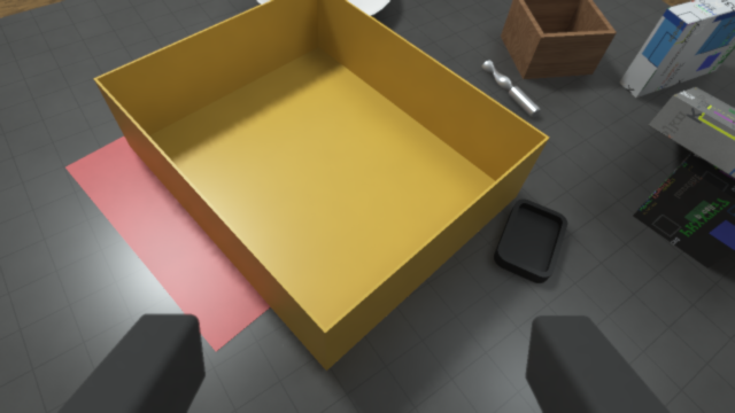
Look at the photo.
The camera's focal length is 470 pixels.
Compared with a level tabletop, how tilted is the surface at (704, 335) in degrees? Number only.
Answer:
0
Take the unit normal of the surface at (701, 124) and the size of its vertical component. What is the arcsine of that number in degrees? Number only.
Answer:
28
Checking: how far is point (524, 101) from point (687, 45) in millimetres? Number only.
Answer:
169
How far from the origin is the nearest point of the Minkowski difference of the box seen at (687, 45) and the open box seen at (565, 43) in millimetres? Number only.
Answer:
30
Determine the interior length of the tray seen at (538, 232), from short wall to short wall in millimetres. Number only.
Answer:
60
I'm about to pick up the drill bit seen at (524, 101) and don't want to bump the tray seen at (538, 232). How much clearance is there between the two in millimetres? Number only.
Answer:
116
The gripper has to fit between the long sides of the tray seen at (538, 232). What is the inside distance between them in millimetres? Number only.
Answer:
38
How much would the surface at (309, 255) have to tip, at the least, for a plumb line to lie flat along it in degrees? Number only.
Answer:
90
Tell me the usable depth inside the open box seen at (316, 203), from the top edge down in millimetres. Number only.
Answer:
78
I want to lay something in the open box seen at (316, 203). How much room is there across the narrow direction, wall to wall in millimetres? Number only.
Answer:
226
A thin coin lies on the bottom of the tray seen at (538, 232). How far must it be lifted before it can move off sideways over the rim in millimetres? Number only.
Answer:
8
